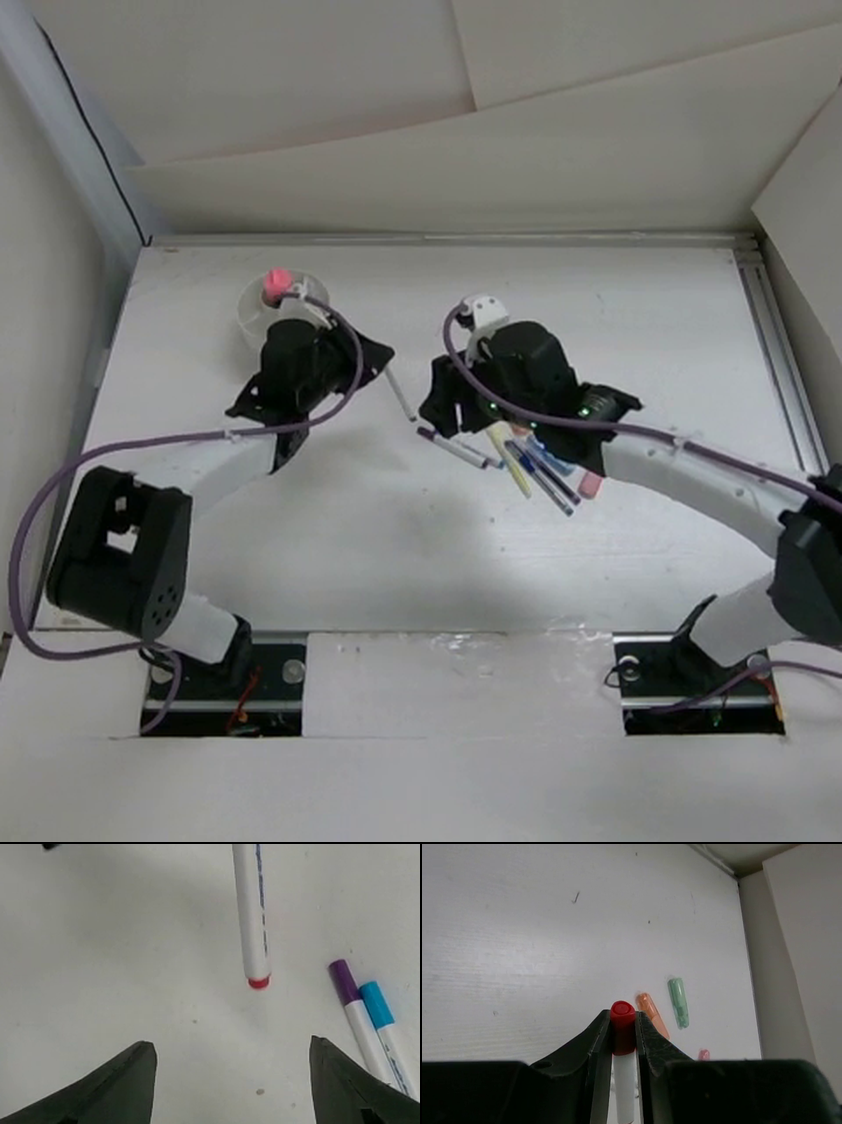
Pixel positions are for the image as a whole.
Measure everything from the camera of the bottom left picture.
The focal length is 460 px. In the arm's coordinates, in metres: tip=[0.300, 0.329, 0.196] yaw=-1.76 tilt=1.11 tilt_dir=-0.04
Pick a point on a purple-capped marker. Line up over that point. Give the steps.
Purple-capped marker: pixel (344, 987)
Where the gripper would land: (317, 1069)
Error right in the image ≈ 0.022 m
Error up in the image ≈ 0.053 m
Image right, in the arm's axes = (cos(yaw), sin(yaw)) = (cos(-1.76), sin(-1.76)) = (-0.188, -0.982)
Image up, in the arm's axes = (-sin(yaw), cos(yaw)) = (0.982, -0.188)
Move = error right × image right + error up × image up = 0.022 × (-0.188, -0.982) + 0.053 × (0.982, -0.188) = (0.048, -0.032) m
Target = tip + move = (0.300, 0.329) + (0.048, -0.032) = (0.348, 0.297) m
Length of the move = √(0.048² + (-0.032)²) = 0.058 m
Lined up before the move (within 0.02 m)? 0.058 ≥ 0.02, so no
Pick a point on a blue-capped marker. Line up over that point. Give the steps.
Blue-capped marker: pixel (376, 1004)
Where the gripper would land: (317, 1069)
Error right in the image ≈ 0.041 m
Error up in the image ≈ 0.039 m
Image right, in the arm's axes = (cos(yaw), sin(yaw)) = (cos(-1.76), sin(-1.76)) = (-0.188, -0.982)
Image up, in the arm's axes = (-sin(yaw), cos(yaw)) = (0.982, -0.188)
Move = error right × image right + error up × image up = 0.041 × (-0.188, -0.982) + 0.039 × (0.982, -0.188) = (0.031, -0.048) m
Target = tip + move = (0.300, 0.329) + (0.031, -0.048) = (0.331, 0.281) m
Length of the move = √(0.031² + (-0.048)²) = 0.057 m
Lined up before the move (within 0.02 m)? 0.057 ≥ 0.02, so no
